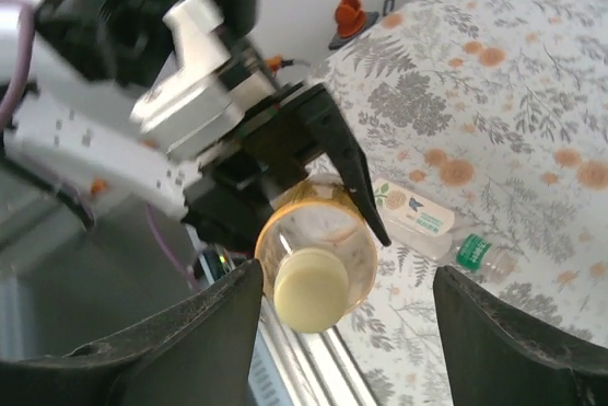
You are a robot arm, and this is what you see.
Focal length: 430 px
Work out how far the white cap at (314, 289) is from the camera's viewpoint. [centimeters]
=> It's roughly 16.9cm from the lens.
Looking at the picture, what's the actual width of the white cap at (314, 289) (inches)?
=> It's about 1.2in across.
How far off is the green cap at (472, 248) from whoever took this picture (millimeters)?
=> The green cap at (472, 248) sits about 497mm away.
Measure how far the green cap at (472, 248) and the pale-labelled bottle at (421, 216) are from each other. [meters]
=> Best guess: 0.071m.
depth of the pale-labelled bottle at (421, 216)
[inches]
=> I'd say 20.4in.
